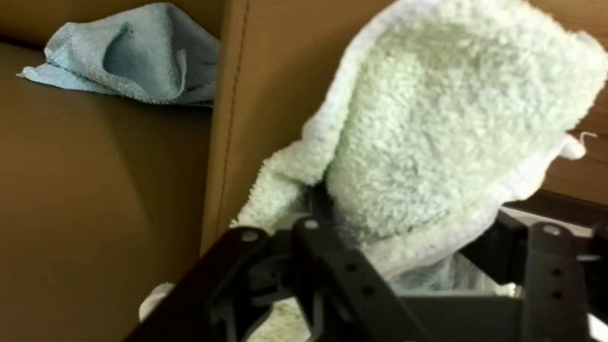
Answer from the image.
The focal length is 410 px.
**Give me the depth of the pale green-white cloth near (456, 110). Don't use digits.**
twelve centimetres

**Give me the range from the camera to the blue-grey cloth near (136, 55). Don't use digits.**
thirty-six centimetres

**Where along the depth axis is the spot at (155, 31), counting from the camera? Don't use digits.**
thirty-seven centimetres

**Has the spot at (433, 262) got more than 30 centimetres of space between it and the camera?**
no

**Find the distance between the pale green-white cloth near (456, 110) and the blue-grey cloth near (136, 55). Don't use digits.**
thirty-three centimetres

